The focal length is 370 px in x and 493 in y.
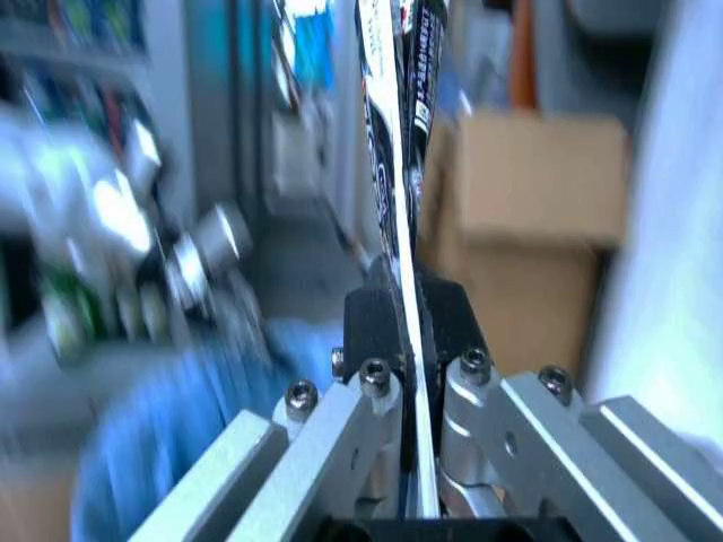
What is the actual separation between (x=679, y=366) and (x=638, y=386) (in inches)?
2.44

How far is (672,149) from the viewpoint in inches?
23.42

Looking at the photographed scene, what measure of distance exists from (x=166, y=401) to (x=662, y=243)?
735 millimetres

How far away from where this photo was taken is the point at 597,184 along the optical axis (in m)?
0.694

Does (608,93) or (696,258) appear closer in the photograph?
(696,258)

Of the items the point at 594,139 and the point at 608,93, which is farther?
the point at 608,93

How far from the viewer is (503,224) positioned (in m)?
0.672

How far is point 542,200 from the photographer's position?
68.1 cm

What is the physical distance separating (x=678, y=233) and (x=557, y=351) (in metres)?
0.299

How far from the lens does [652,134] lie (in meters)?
0.652

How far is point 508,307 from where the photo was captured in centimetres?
77.4

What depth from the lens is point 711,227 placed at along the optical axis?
0.546 metres

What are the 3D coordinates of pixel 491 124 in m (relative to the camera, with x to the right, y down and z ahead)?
(0.254, -0.207, 0.678)

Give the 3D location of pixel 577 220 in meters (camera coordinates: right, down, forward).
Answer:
(0.419, -0.074, 0.683)

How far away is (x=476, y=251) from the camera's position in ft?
2.432

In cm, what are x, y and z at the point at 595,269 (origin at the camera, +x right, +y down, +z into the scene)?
(51.3, -0.6, 77.3)

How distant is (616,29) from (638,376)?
0.635m

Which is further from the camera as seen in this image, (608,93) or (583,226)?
(608,93)

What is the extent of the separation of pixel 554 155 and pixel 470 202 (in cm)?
18.3

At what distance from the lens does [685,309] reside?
0.576 meters

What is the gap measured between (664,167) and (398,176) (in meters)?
0.711
